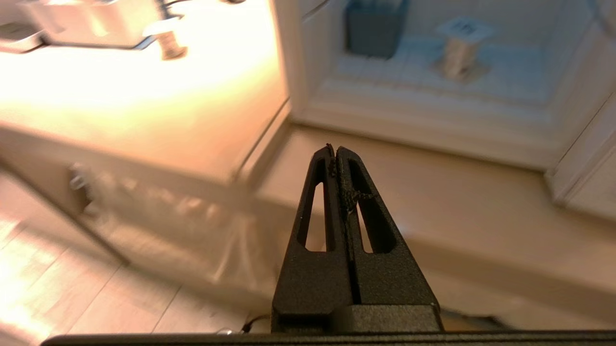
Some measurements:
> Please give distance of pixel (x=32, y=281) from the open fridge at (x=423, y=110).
I'd say 180.0 cm.
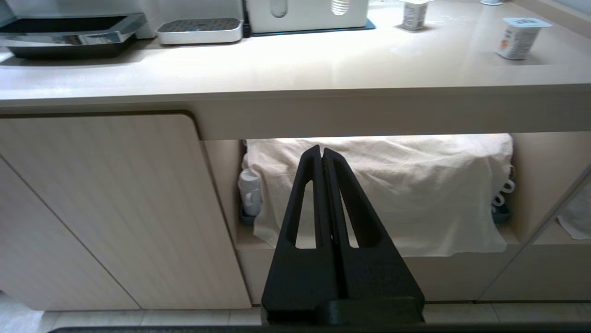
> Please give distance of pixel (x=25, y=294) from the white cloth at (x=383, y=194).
I'd say 126.4 cm.
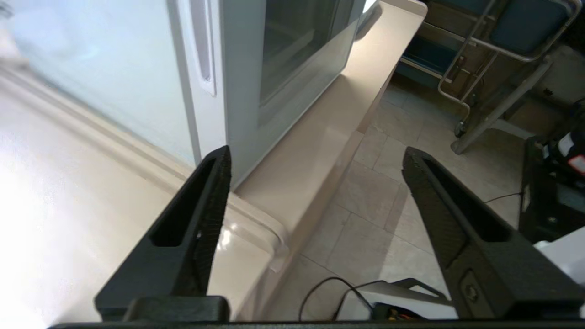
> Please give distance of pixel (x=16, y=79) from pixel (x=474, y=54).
I'd say 198.9 cm.
